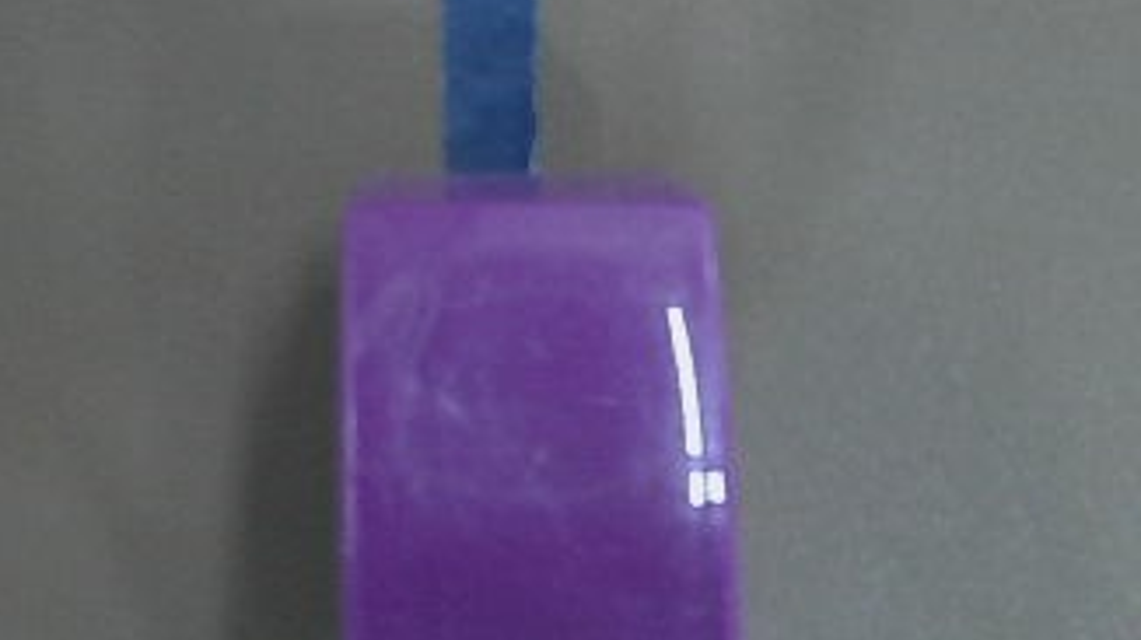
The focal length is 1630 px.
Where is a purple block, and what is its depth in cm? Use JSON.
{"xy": [540, 564], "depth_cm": 13.5}
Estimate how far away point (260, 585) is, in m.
0.176
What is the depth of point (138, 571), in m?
0.176
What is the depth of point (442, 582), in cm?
13.5
